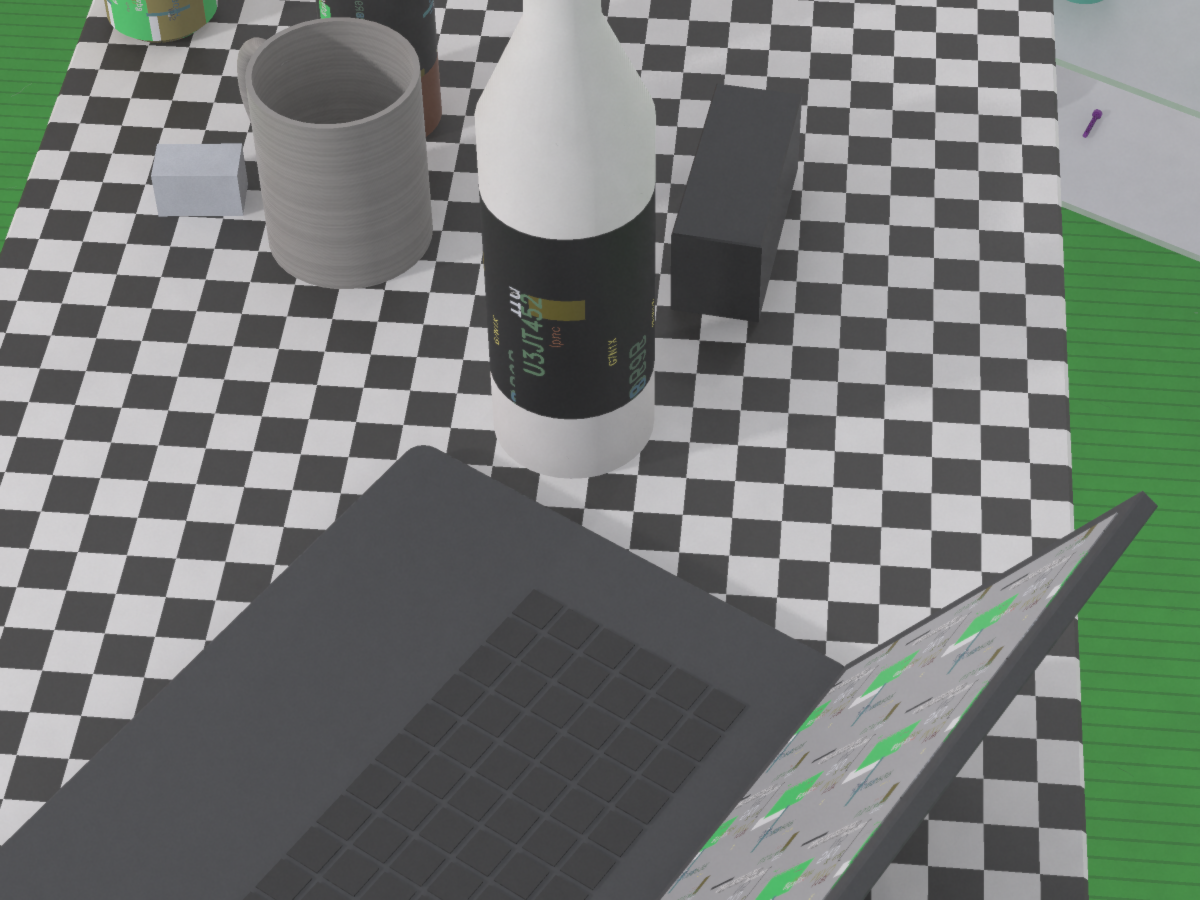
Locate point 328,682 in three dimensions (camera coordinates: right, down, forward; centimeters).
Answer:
(-11.6, 9.9, 109.9)

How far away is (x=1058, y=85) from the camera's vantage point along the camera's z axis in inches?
102.09

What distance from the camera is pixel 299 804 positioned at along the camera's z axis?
1.057 m

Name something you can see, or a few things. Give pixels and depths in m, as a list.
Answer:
- block (199, 179): 1.299 m

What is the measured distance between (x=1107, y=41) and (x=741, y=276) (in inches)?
49.10

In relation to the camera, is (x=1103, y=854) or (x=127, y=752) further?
(x=1103, y=854)

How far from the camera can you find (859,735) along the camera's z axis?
967 mm

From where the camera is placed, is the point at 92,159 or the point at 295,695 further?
the point at 92,159

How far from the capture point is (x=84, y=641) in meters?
1.131

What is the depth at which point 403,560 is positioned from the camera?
1.145 metres

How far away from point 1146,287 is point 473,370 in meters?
1.301

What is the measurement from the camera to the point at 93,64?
1402mm

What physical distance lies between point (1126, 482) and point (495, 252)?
1.242 m

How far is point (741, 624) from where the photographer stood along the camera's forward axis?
1118 millimetres

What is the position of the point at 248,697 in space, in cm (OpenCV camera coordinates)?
(-14.9, 10.5, 109.4)

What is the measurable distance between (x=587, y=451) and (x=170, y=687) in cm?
21.9

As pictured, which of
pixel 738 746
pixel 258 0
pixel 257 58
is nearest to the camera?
pixel 738 746

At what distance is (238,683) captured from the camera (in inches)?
43.28
